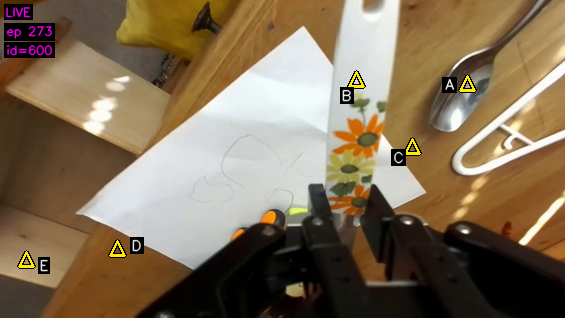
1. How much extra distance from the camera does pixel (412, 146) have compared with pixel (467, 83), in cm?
about 5.8 centimeters
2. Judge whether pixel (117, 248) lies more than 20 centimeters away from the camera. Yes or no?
yes
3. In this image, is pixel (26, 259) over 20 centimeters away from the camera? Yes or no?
yes
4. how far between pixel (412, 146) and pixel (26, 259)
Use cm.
about 57.8 centimeters
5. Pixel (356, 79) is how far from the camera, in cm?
about 12.0 centimeters
